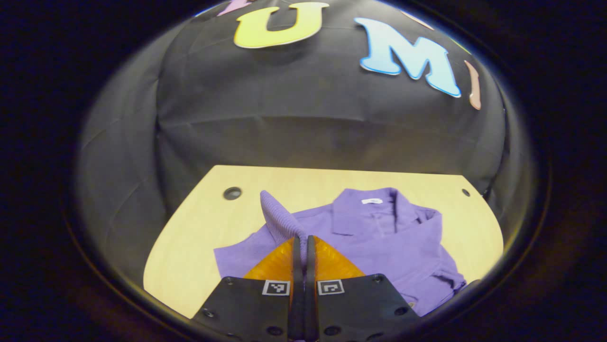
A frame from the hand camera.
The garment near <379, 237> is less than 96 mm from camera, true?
No.
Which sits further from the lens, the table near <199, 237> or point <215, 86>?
Point <215, 86>.
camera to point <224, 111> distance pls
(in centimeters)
Approximately 41.2 cm.
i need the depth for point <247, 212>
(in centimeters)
Approximately 29.5 cm.
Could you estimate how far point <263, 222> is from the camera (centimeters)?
Approximately 27.6 cm.
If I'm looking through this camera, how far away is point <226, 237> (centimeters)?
Approximately 23.2 cm.
